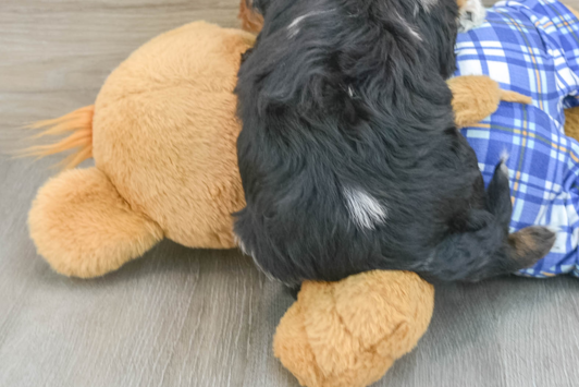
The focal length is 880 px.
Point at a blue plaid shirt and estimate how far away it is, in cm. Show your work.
Position in the image: (538, 127)
Edges: (514, 0), (573, 273)
Size in pixels = √((573 - 514)² + (273 - 0)²) = 279 px
Actual size ≈ 19.6 cm
Depth = focal length × actual size / size in pixels = 880 × 19.6 / 279 = 61.8 cm
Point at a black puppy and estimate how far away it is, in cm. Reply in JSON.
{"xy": [359, 117], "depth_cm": 53.4}
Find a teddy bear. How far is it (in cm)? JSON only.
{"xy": [496, 112], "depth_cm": 59.6}
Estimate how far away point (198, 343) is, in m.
0.603
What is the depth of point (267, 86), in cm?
54.8
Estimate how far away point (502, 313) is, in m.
0.626
